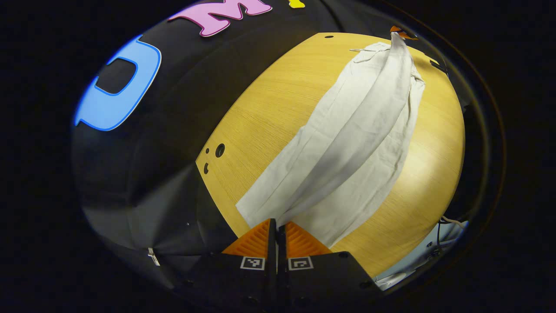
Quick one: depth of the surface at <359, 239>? 17.0 centimeters
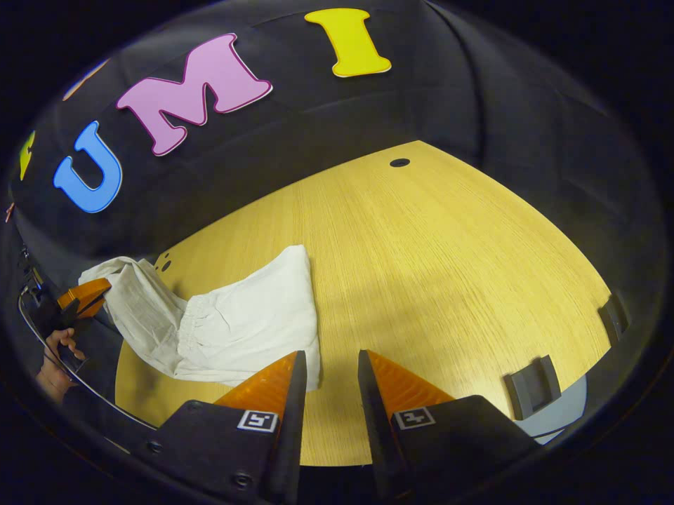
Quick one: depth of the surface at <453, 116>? 49.3 centimeters
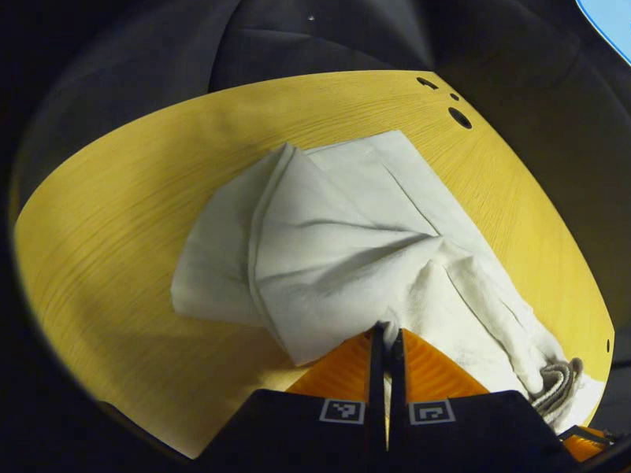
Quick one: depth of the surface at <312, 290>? 13.6 centimeters
